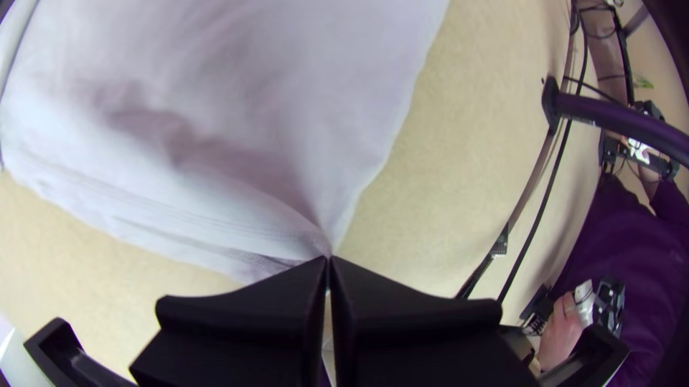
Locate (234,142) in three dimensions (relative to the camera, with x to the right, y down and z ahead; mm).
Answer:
(-44, -25, 109)

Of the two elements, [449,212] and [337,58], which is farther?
[449,212]

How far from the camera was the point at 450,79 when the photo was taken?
0.128 metres

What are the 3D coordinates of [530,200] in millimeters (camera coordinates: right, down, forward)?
(213, 4, 200)

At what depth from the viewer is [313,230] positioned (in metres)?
0.133

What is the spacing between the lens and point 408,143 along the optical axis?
135mm

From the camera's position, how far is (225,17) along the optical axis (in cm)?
8.5

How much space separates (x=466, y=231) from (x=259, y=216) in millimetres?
157

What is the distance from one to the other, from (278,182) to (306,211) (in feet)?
0.072

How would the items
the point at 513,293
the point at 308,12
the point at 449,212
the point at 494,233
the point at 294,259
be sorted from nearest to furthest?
the point at 308,12 → the point at 294,259 → the point at 449,212 → the point at 494,233 → the point at 513,293

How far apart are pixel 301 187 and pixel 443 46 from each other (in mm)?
121

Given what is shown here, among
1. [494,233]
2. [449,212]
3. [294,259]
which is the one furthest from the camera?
[494,233]

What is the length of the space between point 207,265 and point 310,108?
0.333ft

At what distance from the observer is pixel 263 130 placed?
0.363ft

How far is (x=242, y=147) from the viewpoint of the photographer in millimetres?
111

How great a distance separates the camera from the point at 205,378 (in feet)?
0.092

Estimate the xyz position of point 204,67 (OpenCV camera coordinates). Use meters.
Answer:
(-0.057, -0.059, 0.092)

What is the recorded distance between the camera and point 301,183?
0.124 m

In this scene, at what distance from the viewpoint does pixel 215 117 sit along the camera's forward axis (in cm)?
10.2

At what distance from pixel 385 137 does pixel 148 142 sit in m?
0.121

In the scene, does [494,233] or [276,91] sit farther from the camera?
[494,233]

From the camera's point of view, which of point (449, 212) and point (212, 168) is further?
point (449, 212)
